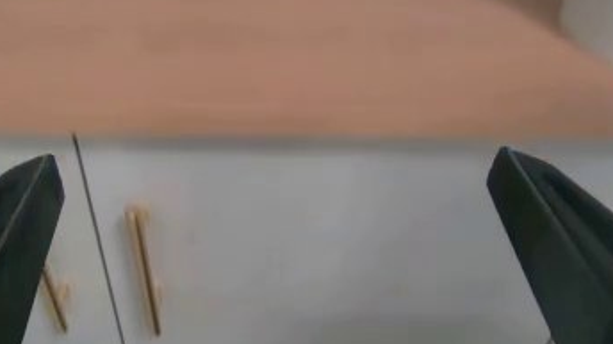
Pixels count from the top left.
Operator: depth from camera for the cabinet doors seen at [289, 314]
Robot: approx. 501 mm
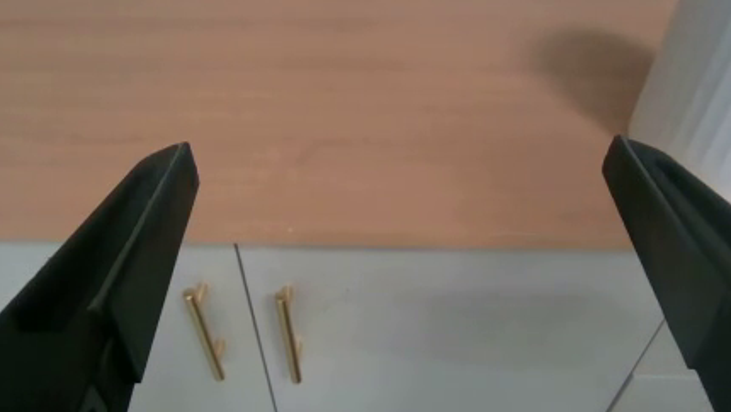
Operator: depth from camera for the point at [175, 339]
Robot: approx. 560 mm
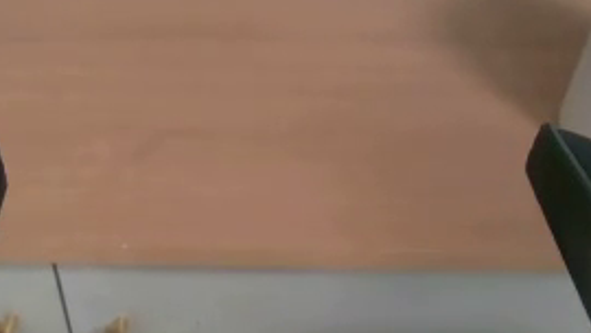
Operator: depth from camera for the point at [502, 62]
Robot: approx. 605 mm
